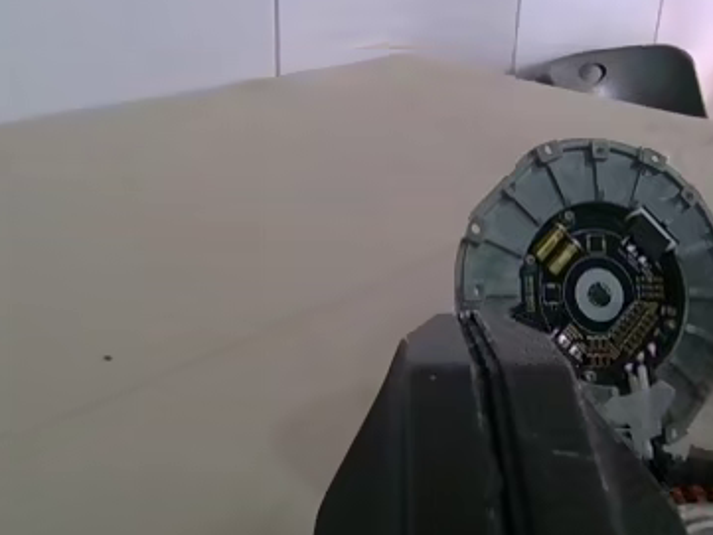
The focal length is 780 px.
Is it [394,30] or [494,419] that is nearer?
[494,419]

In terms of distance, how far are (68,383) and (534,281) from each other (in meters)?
0.174

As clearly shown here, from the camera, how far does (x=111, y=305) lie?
338 millimetres

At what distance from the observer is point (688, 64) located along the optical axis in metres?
1.121

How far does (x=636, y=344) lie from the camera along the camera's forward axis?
216 mm

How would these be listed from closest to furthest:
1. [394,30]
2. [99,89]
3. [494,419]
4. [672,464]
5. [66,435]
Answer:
[494,419] → [672,464] → [66,435] → [99,89] → [394,30]

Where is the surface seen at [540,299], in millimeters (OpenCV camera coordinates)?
(51, 9, 212)

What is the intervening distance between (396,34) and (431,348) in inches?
31.07

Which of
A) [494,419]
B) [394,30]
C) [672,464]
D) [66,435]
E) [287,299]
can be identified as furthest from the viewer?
[394,30]

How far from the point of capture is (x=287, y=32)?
28.99 inches

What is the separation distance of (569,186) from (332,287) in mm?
161

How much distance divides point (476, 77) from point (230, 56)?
24.3 centimetres

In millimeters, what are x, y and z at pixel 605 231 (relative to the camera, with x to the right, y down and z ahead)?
(71, -10, 220)

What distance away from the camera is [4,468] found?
24.4 cm

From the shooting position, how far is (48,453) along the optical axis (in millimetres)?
251

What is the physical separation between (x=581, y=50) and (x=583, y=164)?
0.906 meters

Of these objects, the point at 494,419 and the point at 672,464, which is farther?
the point at 672,464

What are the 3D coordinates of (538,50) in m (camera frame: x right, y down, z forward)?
(0.233, -0.278, 0.984)

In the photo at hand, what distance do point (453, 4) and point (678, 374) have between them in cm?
72.8

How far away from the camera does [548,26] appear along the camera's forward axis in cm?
98.4

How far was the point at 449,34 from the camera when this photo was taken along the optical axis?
2.868ft

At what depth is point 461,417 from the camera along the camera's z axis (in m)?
0.069

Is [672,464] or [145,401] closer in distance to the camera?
[672,464]
